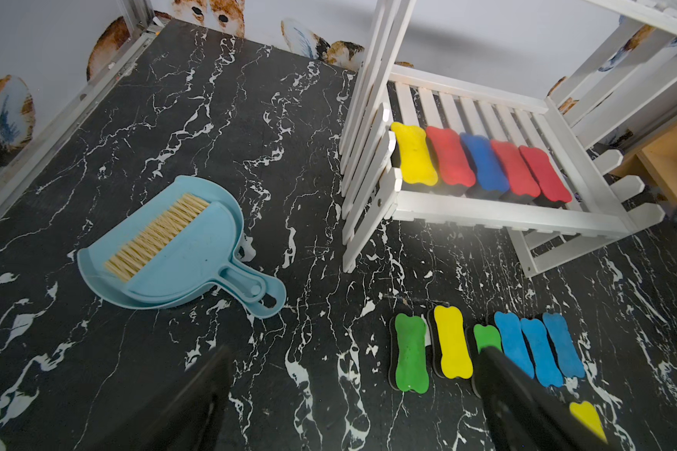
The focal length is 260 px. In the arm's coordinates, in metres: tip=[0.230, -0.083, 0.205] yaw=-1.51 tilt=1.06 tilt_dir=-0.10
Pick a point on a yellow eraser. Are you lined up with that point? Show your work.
Yellow eraser: pixel (416, 167)
Going straight down, the gripper lands at: (302, 380)
Gap right in the image ~ 0.070 m
Gap up in the image ~ 0.147 m
Image right, in the arm's axes = (cos(yaw), sin(yaw)) = (cos(-1.51), sin(-1.51)) = (0.061, -0.998)
Image up, in the arm's axes = (-sin(yaw), cos(yaw)) = (0.998, 0.061)
Move = gap right * image right + gap up * image up = 0.070 * (0.061, -0.998) + 0.147 * (0.998, 0.061) = (0.151, -0.061) m
Goal = tip + move = (0.230, -0.083) + (0.151, -0.061) = (0.381, -0.144) m
Distance to move = sqrt(0.151**2 + (-0.061)**2) = 0.163 m
Lined up (within 0.02 m)? 0.163 >= 0.02, so no
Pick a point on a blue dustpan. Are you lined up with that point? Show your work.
Blue dustpan: pixel (198, 261)
Going straight down, the gripper lands at: (302, 380)
Gap right in the image ~ -0.119 m
Gap up in the image ~ 0.098 m
Image right, in the arm's axes = (cos(yaw), sin(yaw)) = (cos(-1.51), sin(-1.51)) = (0.061, -0.998)
Image up, in the arm's axes = (-sin(yaw), cos(yaw)) = (0.998, 0.061)
Move = gap right * image right + gap up * image up = -0.119 * (0.061, -0.998) + 0.098 * (0.998, 0.061) = (0.091, 0.125) m
Goal = tip + move = (0.230, -0.083) + (0.091, 0.125) = (0.321, 0.042) m
Distance to move = sqrt(0.091**2 + 0.125**2) = 0.155 m
Lined up (within 0.02 m)? 0.155 >= 0.02, so no
